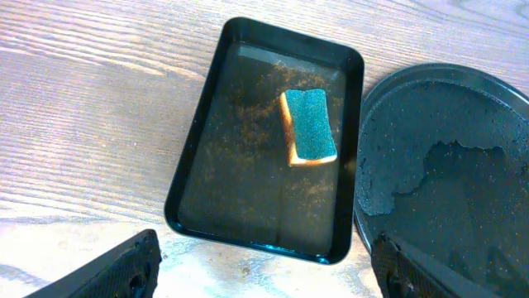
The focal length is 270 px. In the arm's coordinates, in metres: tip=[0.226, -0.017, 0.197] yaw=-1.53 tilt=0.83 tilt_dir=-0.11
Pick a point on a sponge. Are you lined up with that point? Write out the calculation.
Sponge: at (311, 148)
Going straight down, the gripper lands at: (231, 248)
Offset right in the image: about 0.082 m
Offset up in the image: about 0.107 m
Image right, in the arm's axes = (cos(yaw), sin(yaw)) = (cos(-1.53), sin(-1.53)) = (0.041, -0.999)
Image up, in the arm's axes = (-sin(yaw), cos(yaw)) = (0.999, 0.041)
Move = offset right * image right + offset up * image up = 0.082 * (0.041, -0.999) + 0.107 * (0.999, 0.041) = (0.110, -0.078) m
New position = tip + move = (0.226, -0.017) + (0.110, -0.078) = (0.336, -0.095) m
Distance to move = sqrt(0.110^2 + (-0.078)^2) = 0.135 m
Lined up (within 0.02 m)? 0.135 >= 0.02, so no
